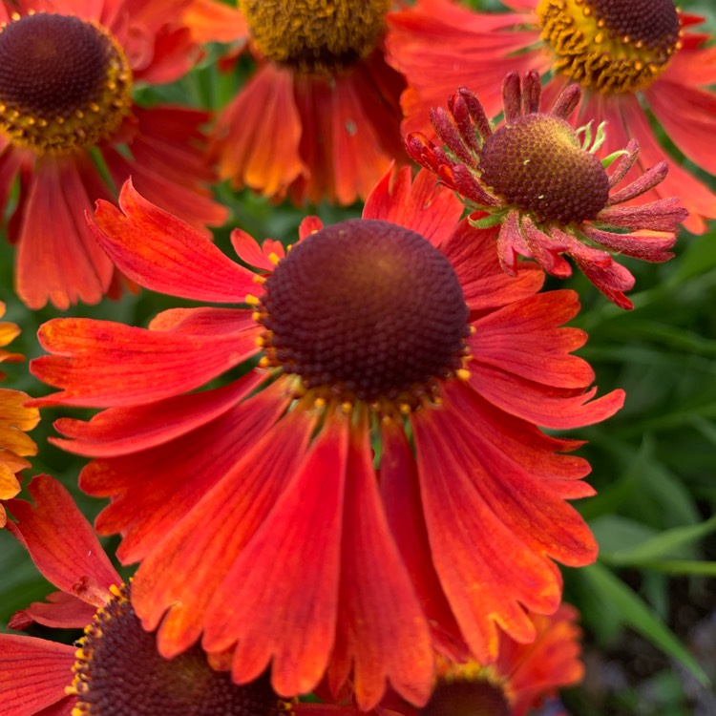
the textured disc florets near 365,313 est. width: 1.9cm.
the textured disc florets near 365,313 distance from viewpoint: 11.9cm.
est. length of the drooping petal near 377,596: 2.4cm.
the red petal near 289,577 maximum length: 2.3cm.
the red petal near 289,577 depth estimate: 11.1cm.
